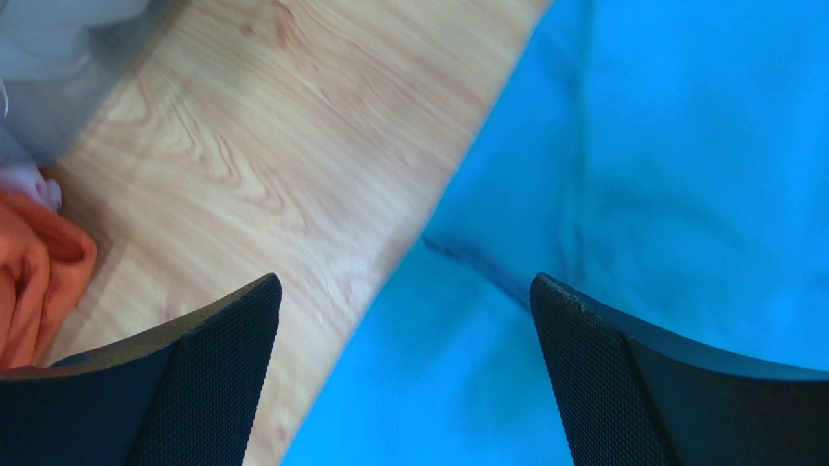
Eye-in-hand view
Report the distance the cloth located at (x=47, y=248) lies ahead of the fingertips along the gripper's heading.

56 mm

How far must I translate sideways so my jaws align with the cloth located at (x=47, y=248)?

left by 200 mm

